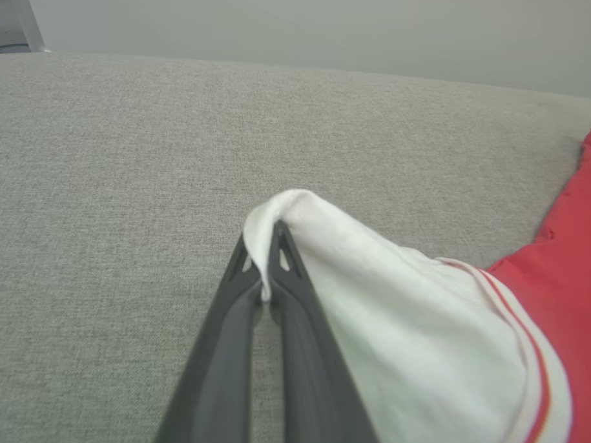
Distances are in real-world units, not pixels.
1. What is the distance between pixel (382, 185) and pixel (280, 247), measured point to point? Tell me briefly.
Pixel (382, 185) and pixel (280, 247) are 14.8 cm apart.
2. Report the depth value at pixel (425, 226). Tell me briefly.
The distance between the lens and pixel (425, 226) is 20.7 cm.
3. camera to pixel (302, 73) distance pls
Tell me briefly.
Pixel (302, 73) has a depth from the camera of 32.2 cm.
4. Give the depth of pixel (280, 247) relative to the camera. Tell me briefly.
Along the camera's viewing axis, pixel (280, 247) is 9.4 cm out.
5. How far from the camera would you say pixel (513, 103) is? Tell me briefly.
The camera is separated from pixel (513, 103) by 36.9 cm.
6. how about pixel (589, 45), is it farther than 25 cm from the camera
Yes
